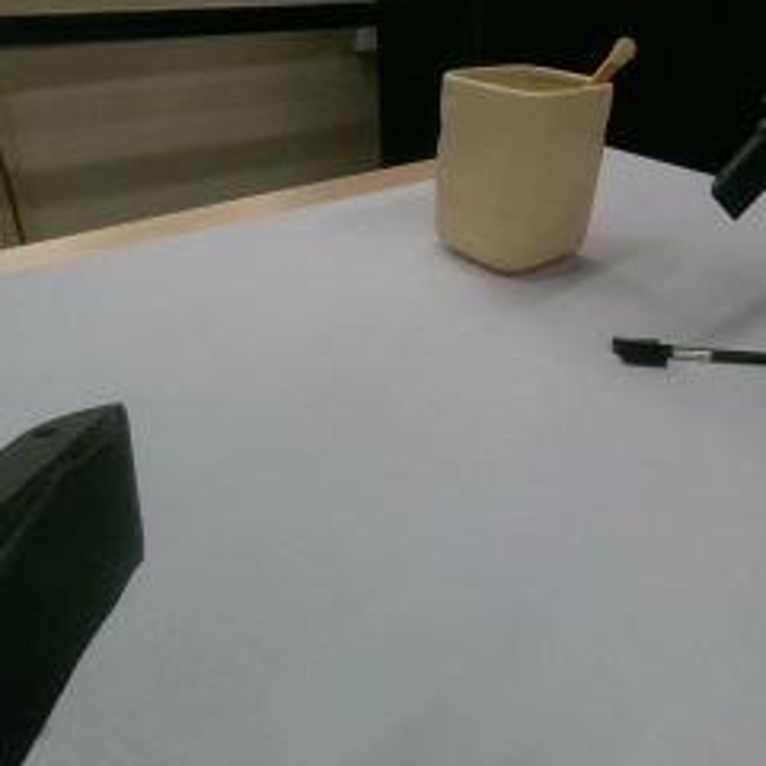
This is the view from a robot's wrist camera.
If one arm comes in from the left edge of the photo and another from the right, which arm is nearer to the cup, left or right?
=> Right
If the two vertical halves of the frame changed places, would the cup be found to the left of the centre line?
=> Yes
